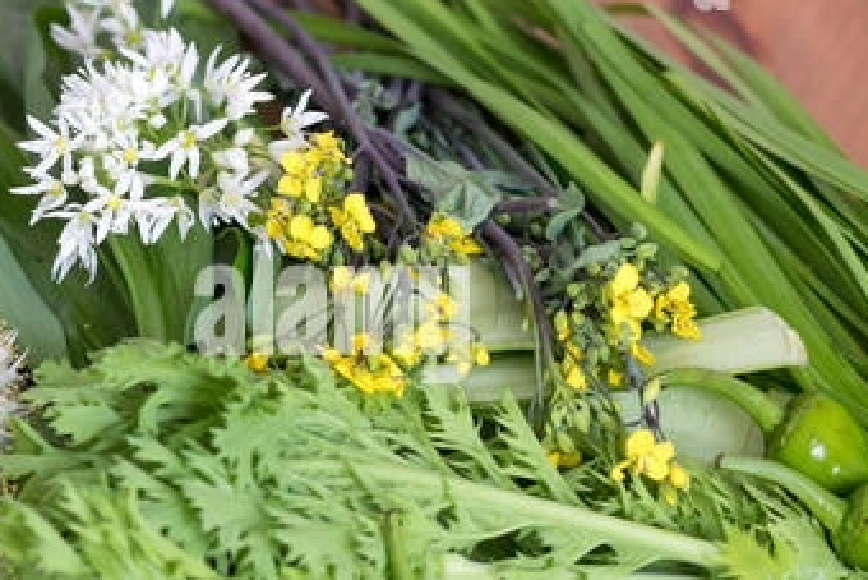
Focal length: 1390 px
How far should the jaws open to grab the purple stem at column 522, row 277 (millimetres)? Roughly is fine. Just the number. 5
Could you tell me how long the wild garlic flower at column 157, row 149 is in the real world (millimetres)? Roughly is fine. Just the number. 63
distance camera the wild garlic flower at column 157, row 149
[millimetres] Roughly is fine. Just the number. 287
